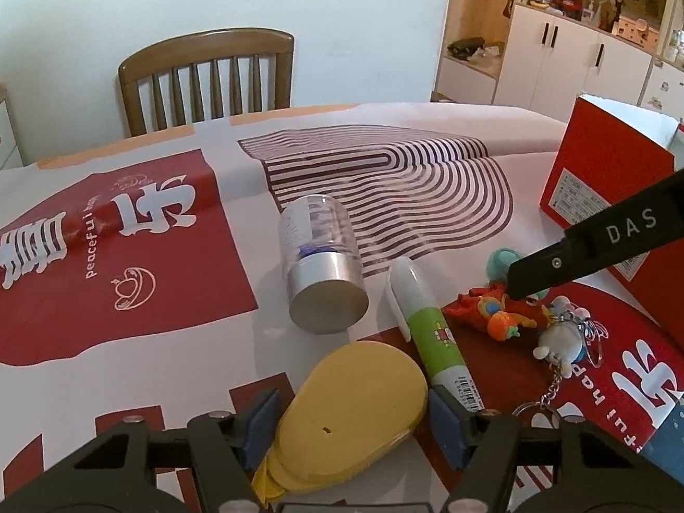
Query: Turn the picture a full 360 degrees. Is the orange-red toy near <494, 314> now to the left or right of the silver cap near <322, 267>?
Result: Right
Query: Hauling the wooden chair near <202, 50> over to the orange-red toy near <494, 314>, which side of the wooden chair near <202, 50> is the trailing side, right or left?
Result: Left
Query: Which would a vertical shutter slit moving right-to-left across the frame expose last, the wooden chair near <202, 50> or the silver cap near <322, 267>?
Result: The wooden chair
